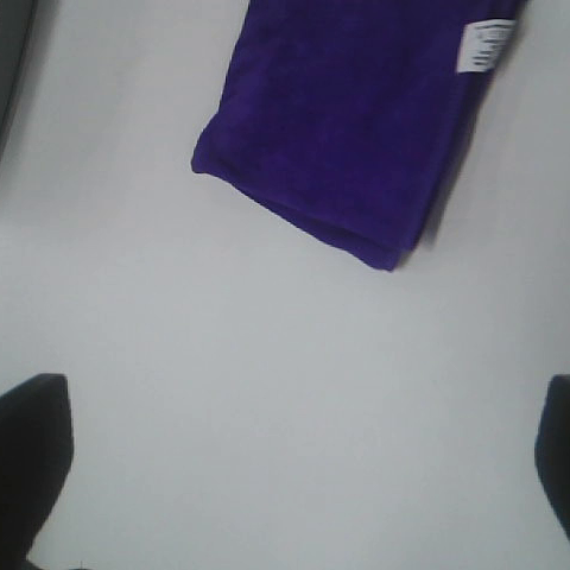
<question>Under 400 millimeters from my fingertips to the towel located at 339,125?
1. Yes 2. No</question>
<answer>1.</answer>
